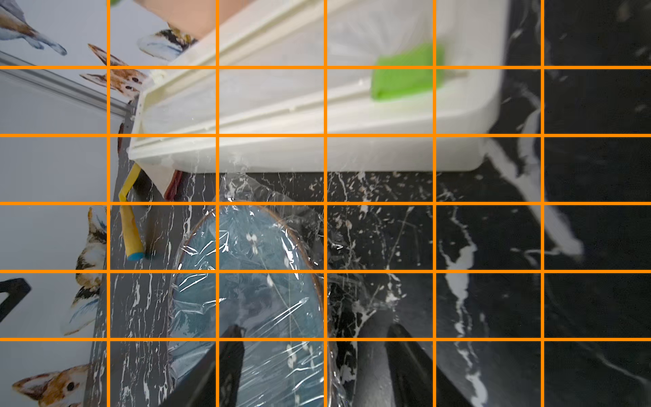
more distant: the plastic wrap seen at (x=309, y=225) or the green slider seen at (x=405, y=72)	The plastic wrap
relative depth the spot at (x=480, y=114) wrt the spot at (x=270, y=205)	-0.154 m
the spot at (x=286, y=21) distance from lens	0.138 m
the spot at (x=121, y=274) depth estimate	0.454 m
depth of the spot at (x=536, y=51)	0.121 m
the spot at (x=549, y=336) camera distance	0.105 m
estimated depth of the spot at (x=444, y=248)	0.135 m
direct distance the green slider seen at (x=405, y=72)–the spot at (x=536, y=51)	0.110 m
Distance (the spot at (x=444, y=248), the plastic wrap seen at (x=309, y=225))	0.101 m
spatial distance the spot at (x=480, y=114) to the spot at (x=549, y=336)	0.106 m
